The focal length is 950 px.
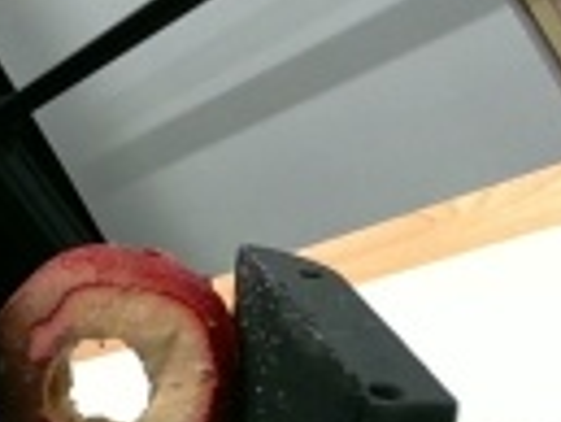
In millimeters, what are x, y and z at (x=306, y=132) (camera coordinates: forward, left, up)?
(1546, -32, 121)

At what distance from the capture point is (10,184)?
1.406 m

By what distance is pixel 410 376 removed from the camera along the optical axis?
8.1 centimetres

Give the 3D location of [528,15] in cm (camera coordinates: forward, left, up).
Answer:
(140.9, -31.5, 25.9)

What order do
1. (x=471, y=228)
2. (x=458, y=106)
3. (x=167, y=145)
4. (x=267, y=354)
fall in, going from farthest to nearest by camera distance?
(x=167, y=145) > (x=458, y=106) > (x=471, y=228) > (x=267, y=354)

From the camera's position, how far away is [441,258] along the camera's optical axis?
1.423 feet

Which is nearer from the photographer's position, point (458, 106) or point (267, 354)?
point (267, 354)

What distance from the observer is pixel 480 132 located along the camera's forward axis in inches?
57.88

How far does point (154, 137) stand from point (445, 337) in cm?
130.5

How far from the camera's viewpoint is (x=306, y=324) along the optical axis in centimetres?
9.0

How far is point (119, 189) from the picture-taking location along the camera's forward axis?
5.567ft

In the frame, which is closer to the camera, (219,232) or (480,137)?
(480,137)

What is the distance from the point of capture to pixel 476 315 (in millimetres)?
370

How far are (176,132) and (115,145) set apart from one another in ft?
0.407

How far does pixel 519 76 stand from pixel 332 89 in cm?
25.4

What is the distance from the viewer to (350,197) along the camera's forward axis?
5.159 feet

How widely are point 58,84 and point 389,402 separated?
1295mm

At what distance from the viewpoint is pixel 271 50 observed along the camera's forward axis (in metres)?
1.501

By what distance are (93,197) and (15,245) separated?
286mm

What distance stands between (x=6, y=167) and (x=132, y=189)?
1.043 ft

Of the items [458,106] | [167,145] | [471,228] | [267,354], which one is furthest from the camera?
[167,145]

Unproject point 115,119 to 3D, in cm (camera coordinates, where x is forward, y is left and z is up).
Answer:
(164.0, 28.7, 16.0)
